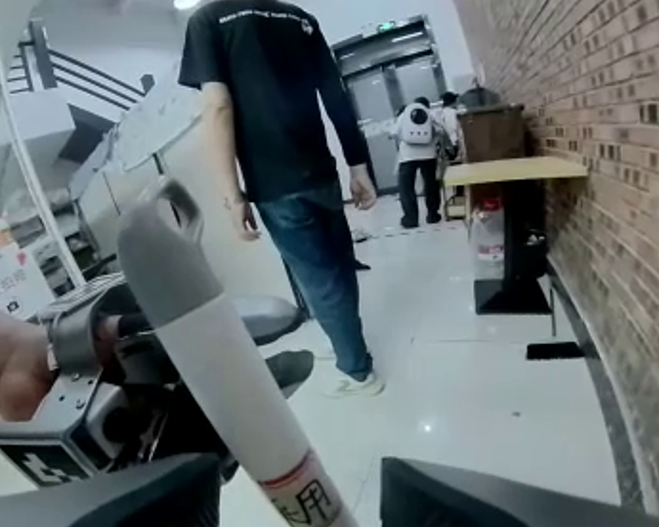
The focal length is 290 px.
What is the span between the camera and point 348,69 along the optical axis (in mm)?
5197

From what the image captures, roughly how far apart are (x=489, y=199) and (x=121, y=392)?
1968 mm

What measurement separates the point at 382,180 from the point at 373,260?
340.3cm

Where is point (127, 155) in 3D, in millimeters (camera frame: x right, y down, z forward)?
(-1541, -905, 1938)

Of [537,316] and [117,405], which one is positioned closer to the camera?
[117,405]

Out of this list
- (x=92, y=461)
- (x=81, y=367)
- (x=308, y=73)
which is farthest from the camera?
(x=308, y=73)

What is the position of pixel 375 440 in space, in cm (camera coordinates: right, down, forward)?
(16.6, 58.7, 85.3)

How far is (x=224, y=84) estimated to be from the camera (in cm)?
73.8

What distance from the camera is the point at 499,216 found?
1540 mm

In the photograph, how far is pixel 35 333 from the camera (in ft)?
0.398

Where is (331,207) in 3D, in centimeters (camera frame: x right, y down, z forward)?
(0.7, -17.9, 92.4)

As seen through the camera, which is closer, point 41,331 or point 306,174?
point 41,331

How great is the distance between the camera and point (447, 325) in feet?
4.554

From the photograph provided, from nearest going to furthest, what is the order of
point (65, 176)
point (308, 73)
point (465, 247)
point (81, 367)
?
point (81, 367) < point (308, 73) < point (465, 247) < point (65, 176)

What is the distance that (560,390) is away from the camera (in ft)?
2.754

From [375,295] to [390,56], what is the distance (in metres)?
5.033

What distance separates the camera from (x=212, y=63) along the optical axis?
70.8cm

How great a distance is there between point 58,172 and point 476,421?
16.613 ft

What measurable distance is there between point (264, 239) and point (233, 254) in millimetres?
336

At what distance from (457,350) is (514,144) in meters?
1.287

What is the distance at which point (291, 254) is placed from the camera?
0.921 meters

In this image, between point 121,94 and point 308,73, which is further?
point 121,94

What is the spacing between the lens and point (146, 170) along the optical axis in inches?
75.45
